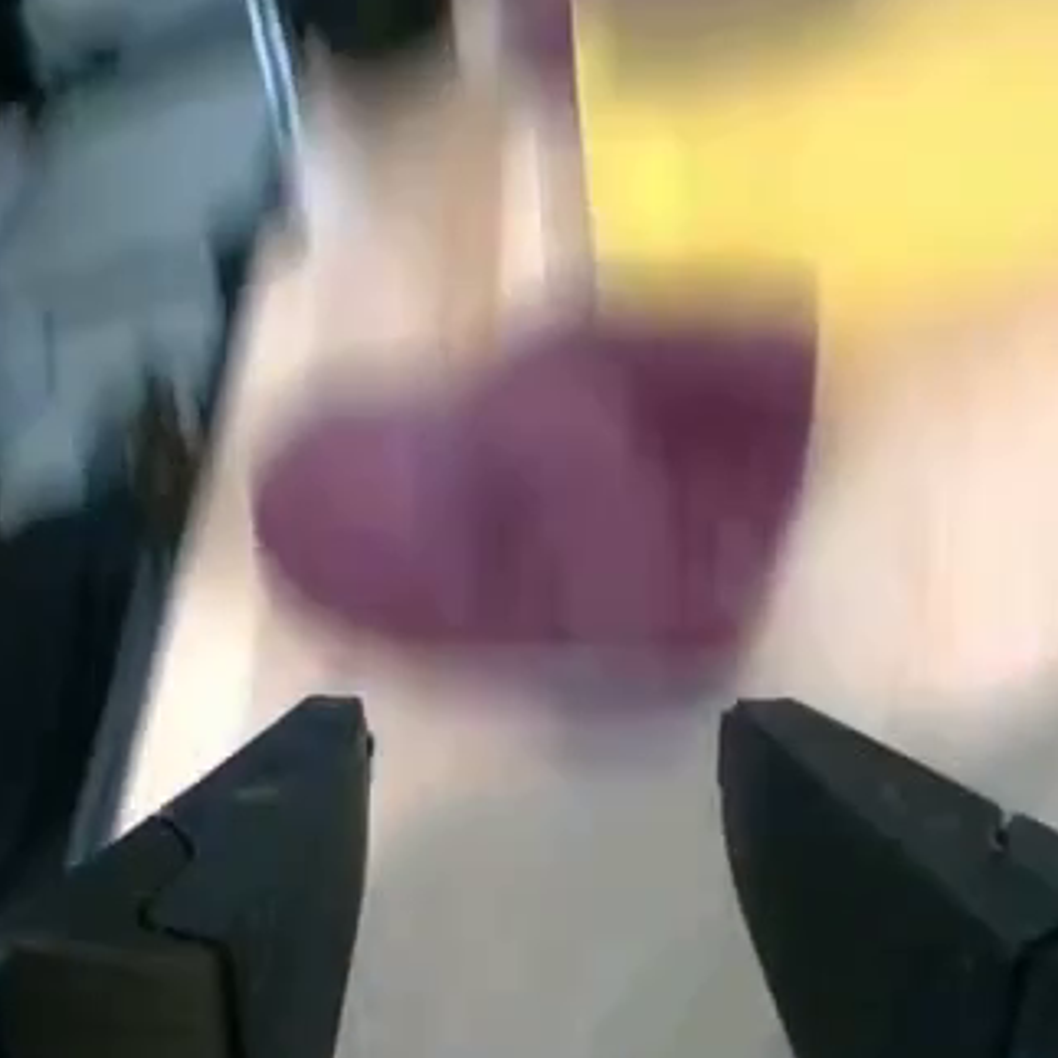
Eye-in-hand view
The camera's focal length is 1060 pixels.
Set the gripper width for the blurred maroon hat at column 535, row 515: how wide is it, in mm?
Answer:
113 mm
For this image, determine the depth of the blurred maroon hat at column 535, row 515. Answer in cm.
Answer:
31.7 cm
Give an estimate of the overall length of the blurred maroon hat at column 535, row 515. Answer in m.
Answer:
0.198 m
